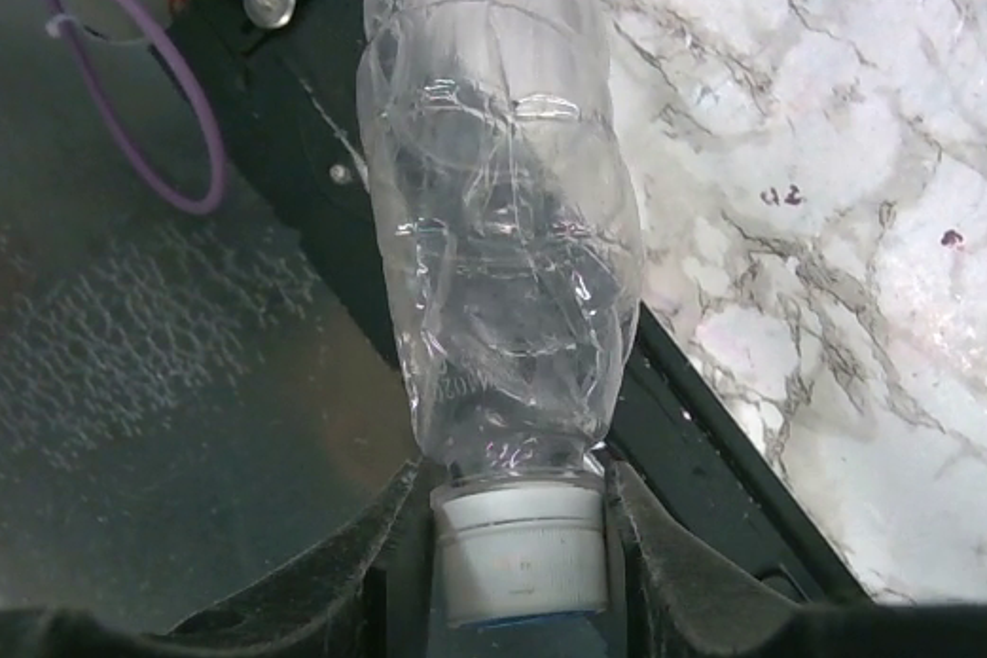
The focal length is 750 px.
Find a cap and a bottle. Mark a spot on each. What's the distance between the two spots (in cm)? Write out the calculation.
Cap: pixel (521, 545), depth ≈ 12.7 cm
Bottle: pixel (508, 232), depth ≈ 13.9 cm
Difference across the image ≈ 5.6 cm
Depth difference = 13.9 − 12.7 = 1.2 cm
Total distance = √(difference across the image² + depth difference²) = √(5.6² + 1.2²) = 5.7 cm
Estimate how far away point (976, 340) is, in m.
0.370
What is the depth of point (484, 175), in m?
0.140
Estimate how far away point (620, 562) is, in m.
0.118
